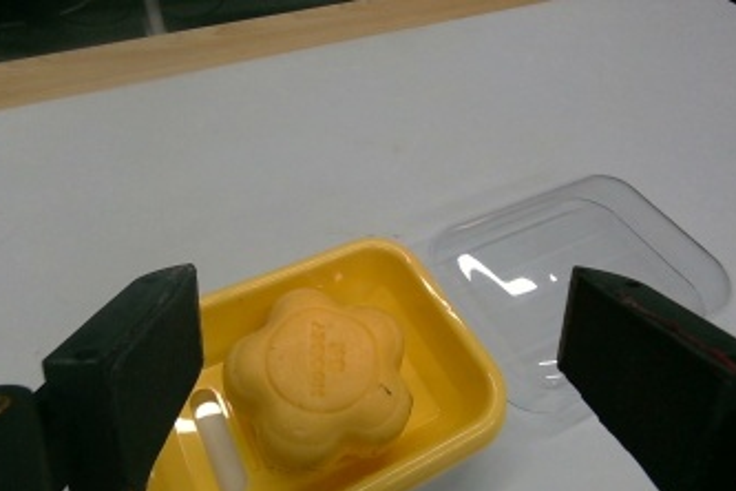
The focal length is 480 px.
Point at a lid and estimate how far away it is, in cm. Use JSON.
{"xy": [505, 257], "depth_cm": 24.9}
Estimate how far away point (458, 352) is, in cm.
18.1
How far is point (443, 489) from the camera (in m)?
0.181
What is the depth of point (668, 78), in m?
0.368
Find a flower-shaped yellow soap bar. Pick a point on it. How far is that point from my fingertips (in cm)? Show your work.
Where the fingertips would meet: pixel (374, 297), depth ≈ 11.4 cm
Flower-shaped yellow soap bar: pixel (312, 381), depth ≈ 15.4 cm
Ahead = object depth − fingertip depth = 15.4 − 11.4 = 4.0 cm
Right of the fingertips ≈ -1.6 cm
Down from the fingertips ≈ 3.0 cm
Distance = √(ahead² + right² + down²) = √(4.0² + (-1.6)² + 3.0²) = 5.2 cm
